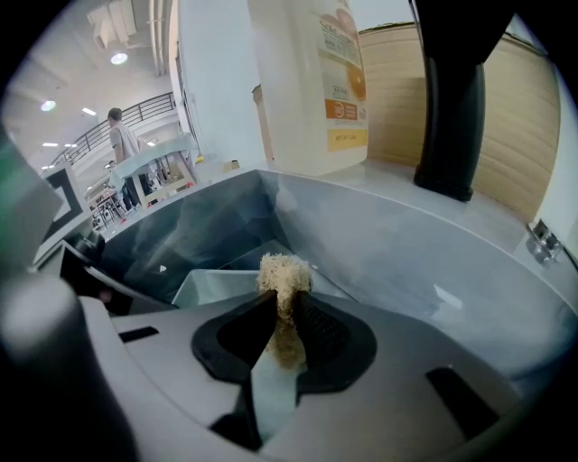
From the camera, how far is the spot at (x=219, y=254)?
8.0 in

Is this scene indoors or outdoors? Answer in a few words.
Indoors

What depth would a depth sensor at the camera report for the sponge @ (x=284, y=270)?
4.6 in

Checking: how far is the spot at (x=391, y=309) from my camera right now?
3.9 in

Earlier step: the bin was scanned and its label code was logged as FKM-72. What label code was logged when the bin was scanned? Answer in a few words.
FKM-72

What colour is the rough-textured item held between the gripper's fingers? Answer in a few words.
Tan or beige

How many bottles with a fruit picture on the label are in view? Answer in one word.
One

Find the distance between the spot at (x=294, y=324) and the camera.
4.0 in

